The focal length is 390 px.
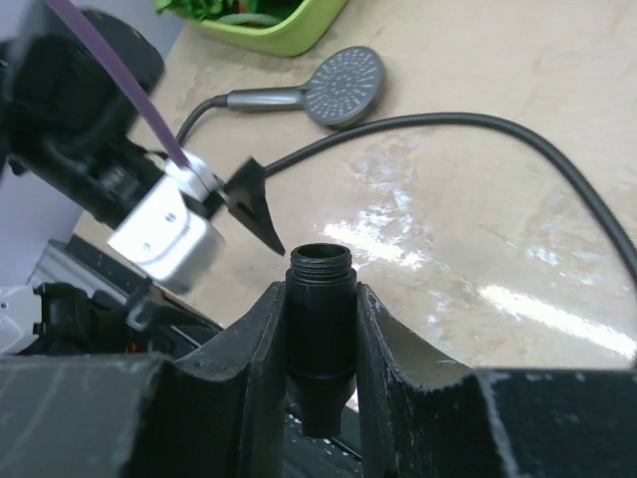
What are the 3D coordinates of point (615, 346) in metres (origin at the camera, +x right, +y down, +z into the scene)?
(0.255, 0.089, 0.341)

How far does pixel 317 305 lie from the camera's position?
0.121 meters

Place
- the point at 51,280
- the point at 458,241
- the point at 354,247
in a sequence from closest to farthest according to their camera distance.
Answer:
the point at 458,241 → the point at 354,247 → the point at 51,280

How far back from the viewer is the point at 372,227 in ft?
1.544

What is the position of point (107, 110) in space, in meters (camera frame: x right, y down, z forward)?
(-0.128, -0.079, 0.227)

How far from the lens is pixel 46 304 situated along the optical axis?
45.9 cm

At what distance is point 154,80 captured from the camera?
226 millimetres

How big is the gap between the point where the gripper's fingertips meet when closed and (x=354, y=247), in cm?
32.6

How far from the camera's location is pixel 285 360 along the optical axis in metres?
0.119

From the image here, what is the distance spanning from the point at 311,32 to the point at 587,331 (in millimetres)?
512

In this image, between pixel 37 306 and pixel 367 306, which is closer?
pixel 367 306

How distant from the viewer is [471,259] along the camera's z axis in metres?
0.413

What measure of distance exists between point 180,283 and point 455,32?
19.05 inches

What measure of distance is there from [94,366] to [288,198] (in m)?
0.509

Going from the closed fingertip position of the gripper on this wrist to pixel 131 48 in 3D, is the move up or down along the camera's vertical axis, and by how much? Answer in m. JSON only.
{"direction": "up", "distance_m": 0.132}

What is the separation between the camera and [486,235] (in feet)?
1.359

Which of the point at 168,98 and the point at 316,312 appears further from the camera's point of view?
the point at 168,98

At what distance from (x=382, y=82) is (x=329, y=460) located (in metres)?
0.442

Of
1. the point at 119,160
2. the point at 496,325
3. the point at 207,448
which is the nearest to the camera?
the point at 207,448

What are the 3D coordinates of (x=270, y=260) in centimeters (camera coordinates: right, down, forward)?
(-7.4, 2.0, 51.9)

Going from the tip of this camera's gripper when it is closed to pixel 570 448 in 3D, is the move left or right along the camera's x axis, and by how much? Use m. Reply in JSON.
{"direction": "right", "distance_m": 0.020}

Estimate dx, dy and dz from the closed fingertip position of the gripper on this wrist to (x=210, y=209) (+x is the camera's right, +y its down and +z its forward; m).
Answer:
(-0.065, -0.038, 0.074)

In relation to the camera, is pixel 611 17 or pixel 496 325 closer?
pixel 496 325

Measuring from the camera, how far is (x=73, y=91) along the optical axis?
0.714 feet

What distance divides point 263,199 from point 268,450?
9.38 inches

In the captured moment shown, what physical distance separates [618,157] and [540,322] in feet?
0.595

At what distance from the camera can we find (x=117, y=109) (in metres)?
0.227
